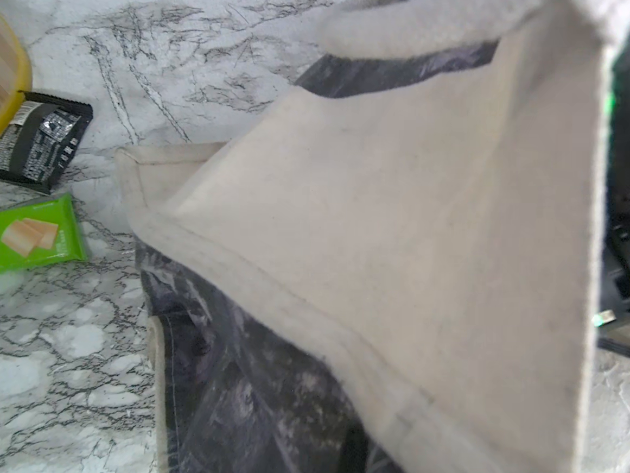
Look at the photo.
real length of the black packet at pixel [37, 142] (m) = 0.071
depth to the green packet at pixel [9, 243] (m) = 0.250
